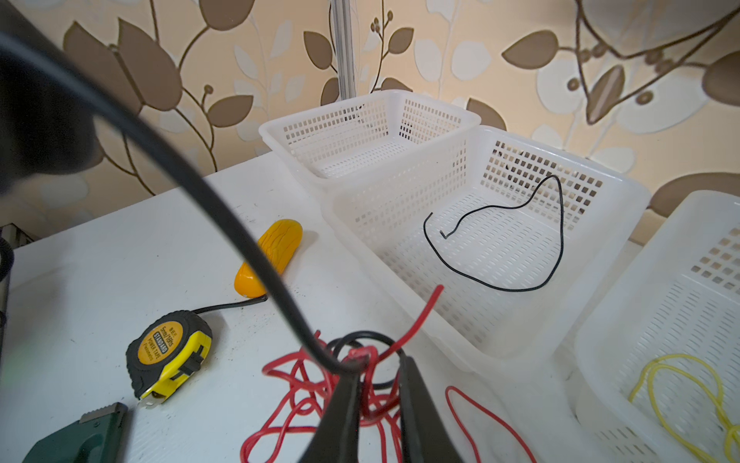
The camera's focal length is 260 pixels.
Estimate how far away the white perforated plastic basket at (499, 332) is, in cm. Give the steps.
Real size: about 25.8 cm
Edge pixels: (382, 167), (587, 300)
Size in the image = sqrt((587 - 382)^2 + (300 - 167)^2) = 244 px
Depth = focal length * real size / size in the image = 260 * 25.8 / 244 = 27.5 cm
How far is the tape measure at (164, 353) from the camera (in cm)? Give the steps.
Real size: about 6.6 cm
Edge pixels: (145, 331), (187, 378)
Size in the image = sqrt((187 - 145)^2 + (378 - 331)^2) = 63 px
Depth = focal length * real size / size in the image = 260 * 6.6 / 63 = 27.2 cm
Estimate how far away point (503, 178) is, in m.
0.455
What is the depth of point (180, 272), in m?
0.370
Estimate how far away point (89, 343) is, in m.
0.299
